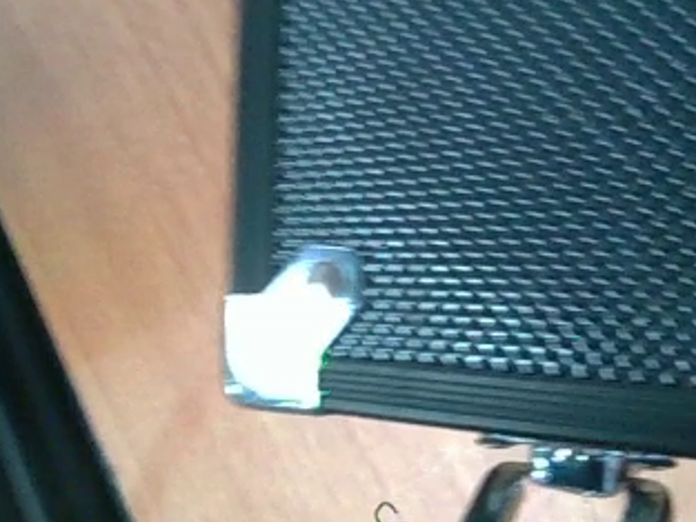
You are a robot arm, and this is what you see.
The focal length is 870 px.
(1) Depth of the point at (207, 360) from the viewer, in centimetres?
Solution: 20.5 centimetres
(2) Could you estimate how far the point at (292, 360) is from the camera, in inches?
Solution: 4.4 inches
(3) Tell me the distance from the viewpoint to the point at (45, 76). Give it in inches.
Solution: 9.3 inches
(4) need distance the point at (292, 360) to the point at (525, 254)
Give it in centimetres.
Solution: 3.4 centimetres
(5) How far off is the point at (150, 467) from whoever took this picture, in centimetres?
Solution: 21.3 centimetres
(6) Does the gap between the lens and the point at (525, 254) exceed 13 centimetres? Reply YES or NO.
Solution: NO
